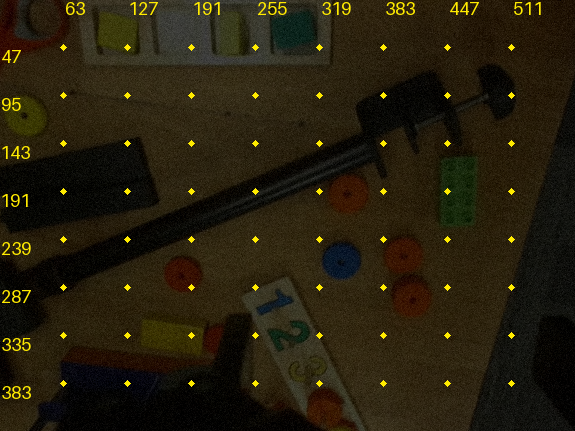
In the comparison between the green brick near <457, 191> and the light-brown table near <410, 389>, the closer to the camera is the green brick.
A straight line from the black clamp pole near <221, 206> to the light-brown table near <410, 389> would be 287 mm long.
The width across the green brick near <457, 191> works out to 35 mm.
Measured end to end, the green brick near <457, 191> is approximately 64 mm.
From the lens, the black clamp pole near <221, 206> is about 477 mm away.
